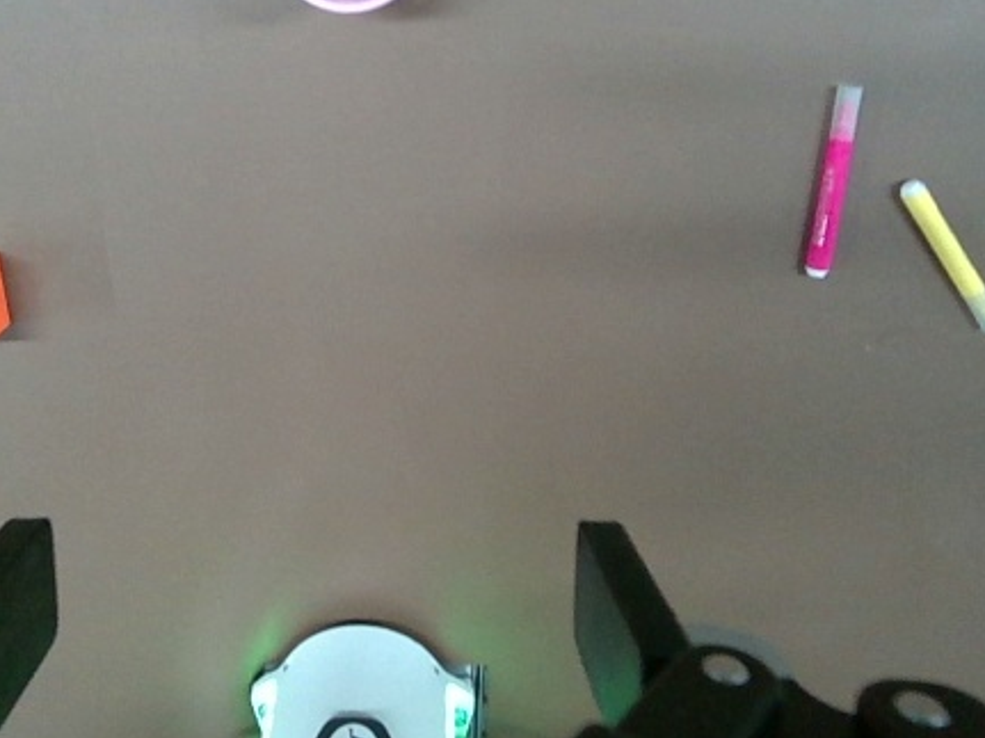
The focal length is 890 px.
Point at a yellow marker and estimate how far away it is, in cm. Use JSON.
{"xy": [919, 199], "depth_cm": 59.4}
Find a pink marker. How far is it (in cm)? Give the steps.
Location: (849, 94)
Edges: (815, 278), (851, 85)
Span in pixels = sqrt((851 - 815)^2 + (278 - 85)^2) = 196 px
Physical span ≈ 13.3 cm
Depth = focal length * physical span / span in pixels = 890 * 13.3 / 196 = 60.4 cm
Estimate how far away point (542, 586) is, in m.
0.710
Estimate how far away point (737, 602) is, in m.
0.708
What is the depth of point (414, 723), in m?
0.688
